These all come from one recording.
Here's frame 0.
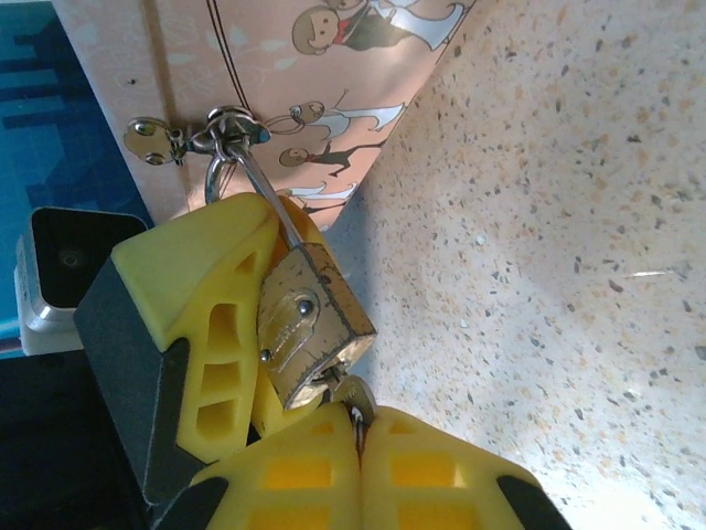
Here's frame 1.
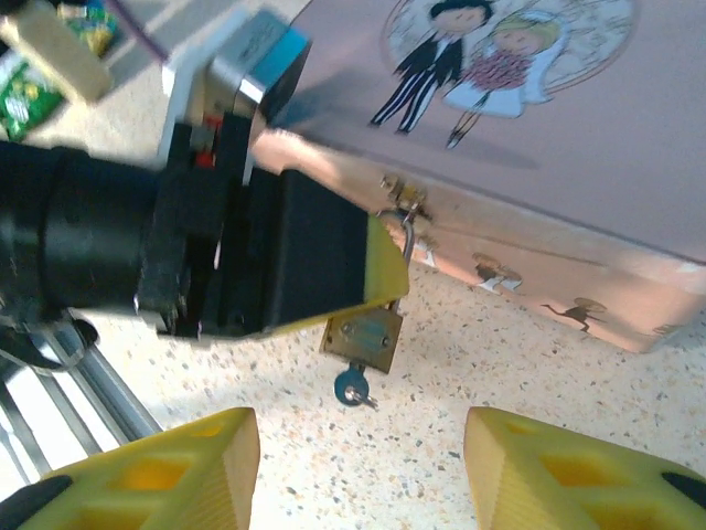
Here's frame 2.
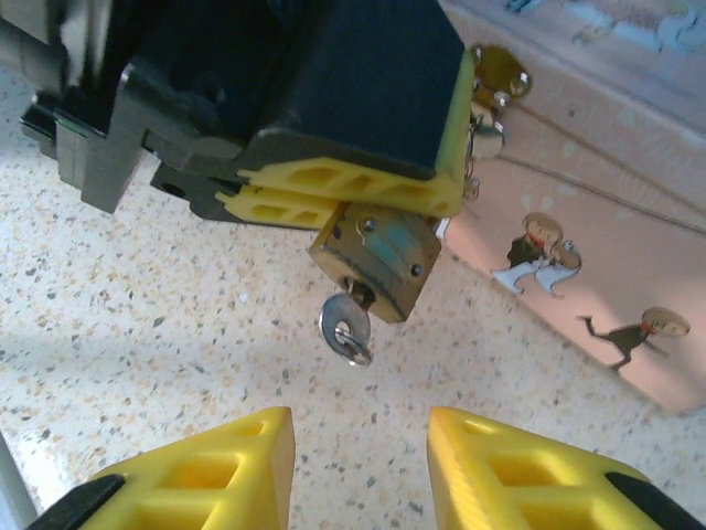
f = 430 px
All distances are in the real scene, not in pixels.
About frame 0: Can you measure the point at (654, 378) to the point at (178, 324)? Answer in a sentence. A string stretched from the point at (654, 378) to the point at (178, 324) would measure 11.2 cm.
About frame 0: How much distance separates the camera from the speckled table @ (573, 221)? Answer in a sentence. From the lens, the speckled table @ (573, 221) is about 11.5 cm away.
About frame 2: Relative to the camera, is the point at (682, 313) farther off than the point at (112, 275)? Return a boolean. False
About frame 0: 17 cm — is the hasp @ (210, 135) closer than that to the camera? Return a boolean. True
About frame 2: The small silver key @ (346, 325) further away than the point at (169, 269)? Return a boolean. False
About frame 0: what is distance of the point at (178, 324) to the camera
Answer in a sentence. From where the picture was taken, the point at (178, 324) is about 8.8 cm away.
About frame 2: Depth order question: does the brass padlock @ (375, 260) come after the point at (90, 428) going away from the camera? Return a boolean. False
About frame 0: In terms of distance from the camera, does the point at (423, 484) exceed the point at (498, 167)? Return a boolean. False
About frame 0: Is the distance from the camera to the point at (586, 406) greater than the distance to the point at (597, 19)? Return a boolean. True
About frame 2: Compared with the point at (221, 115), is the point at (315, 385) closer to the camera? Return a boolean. False
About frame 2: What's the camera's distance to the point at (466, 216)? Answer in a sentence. The point at (466, 216) lies at roughly 17.5 cm from the camera.
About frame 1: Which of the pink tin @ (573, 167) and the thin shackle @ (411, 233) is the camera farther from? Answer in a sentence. Of the pair the pink tin @ (573, 167) and the thin shackle @ (411, 233), the one farther out is the thin shackle.
